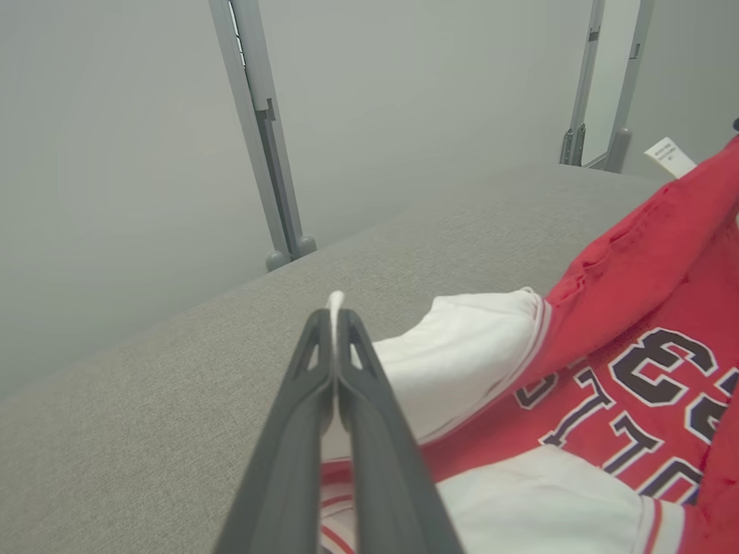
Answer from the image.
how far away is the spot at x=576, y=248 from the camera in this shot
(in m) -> 0.381
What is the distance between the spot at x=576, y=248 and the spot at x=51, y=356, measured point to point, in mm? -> 717
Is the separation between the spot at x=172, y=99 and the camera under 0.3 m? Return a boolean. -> False
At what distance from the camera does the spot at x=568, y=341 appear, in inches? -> 9.1
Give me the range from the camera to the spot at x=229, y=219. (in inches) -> 25.3
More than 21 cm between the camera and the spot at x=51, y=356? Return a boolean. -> True
